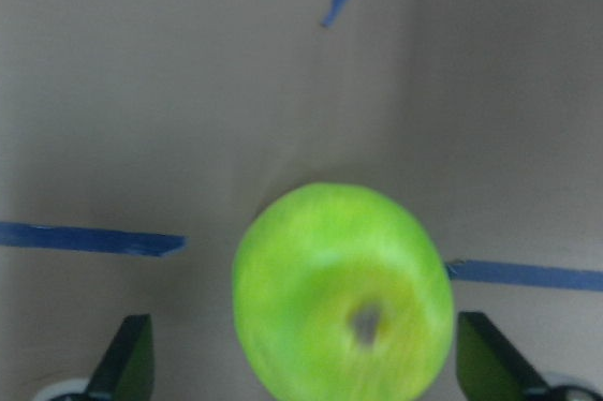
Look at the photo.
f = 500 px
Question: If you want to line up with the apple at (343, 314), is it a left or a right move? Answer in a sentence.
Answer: To line up with the apple at (343, 314), the gripper must shift right.

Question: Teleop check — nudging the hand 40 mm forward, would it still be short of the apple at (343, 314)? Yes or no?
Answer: No

